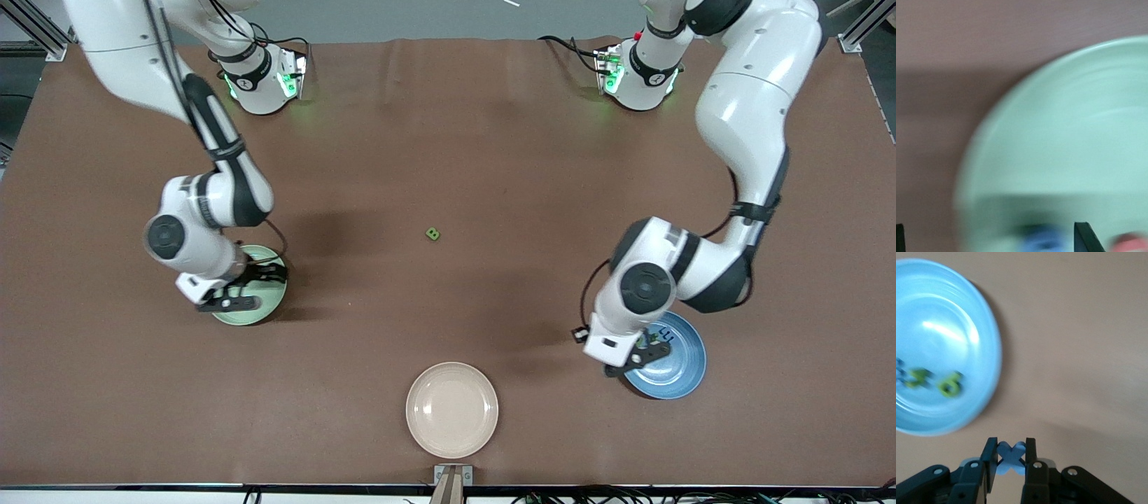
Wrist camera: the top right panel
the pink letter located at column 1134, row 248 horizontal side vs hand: right
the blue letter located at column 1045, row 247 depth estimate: 18 cm
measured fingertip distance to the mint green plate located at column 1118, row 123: 10 cm
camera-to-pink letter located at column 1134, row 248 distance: 18 cm
